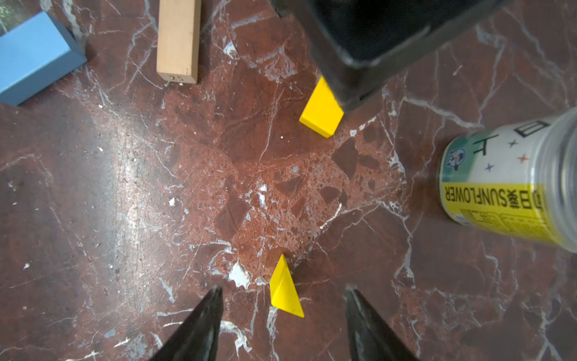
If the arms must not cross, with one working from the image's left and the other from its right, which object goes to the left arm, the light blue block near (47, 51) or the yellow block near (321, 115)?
The light blue block.
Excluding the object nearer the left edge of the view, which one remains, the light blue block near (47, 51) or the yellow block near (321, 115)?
The yellow block.
